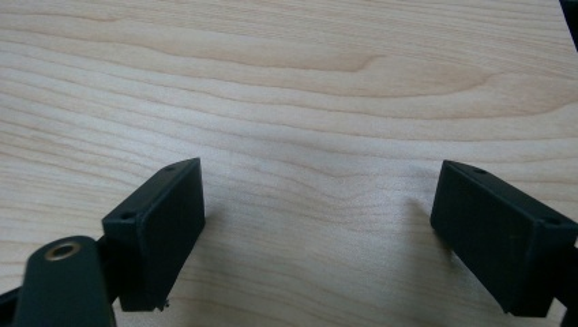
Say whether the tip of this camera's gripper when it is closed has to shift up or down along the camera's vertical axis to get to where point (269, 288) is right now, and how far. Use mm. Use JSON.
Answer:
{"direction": "down", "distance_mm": 38}

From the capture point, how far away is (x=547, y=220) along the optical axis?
62mm

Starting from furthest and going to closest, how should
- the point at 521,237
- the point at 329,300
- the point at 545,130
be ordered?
the point at 545,130
the point at 329,300
the point at 521,237

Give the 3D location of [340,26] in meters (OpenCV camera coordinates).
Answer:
(0.027, -0.072, 0.155)

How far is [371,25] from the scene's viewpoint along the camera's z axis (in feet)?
0.509

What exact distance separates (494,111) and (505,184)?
0.242 feet

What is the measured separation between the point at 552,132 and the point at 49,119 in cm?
22.4

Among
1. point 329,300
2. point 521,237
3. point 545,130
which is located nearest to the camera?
point 521,237

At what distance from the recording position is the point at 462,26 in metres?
0.155

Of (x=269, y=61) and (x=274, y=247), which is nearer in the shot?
(x=274, y=247)

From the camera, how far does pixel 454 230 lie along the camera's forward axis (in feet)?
0.283

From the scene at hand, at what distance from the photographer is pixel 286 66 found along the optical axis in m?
0.143

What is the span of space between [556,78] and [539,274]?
12.5 centimetres

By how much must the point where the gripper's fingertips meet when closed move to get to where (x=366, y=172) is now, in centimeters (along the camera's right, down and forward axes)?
(2.3, -0.3, 1.0)

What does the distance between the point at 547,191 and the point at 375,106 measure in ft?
0.253

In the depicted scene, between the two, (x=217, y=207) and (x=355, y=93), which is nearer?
(x=217, y=207)

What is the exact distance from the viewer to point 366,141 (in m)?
0.128

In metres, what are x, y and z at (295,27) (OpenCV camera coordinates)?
(0.003, -0.071, 0.154)

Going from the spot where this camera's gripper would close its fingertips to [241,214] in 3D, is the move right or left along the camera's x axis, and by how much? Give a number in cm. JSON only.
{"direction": "left", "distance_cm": 2.7}

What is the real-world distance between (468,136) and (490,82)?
0.112 feet

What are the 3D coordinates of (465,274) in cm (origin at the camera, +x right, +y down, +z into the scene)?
(6.5, 4.1, 10.9)

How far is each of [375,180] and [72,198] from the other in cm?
12.2

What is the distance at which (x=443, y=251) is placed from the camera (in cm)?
11.2

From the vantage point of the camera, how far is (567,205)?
118 millimetres

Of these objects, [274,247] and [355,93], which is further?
[355,93]

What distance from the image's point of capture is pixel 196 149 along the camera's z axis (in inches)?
4.97

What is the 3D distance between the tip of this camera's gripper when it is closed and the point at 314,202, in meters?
0.011
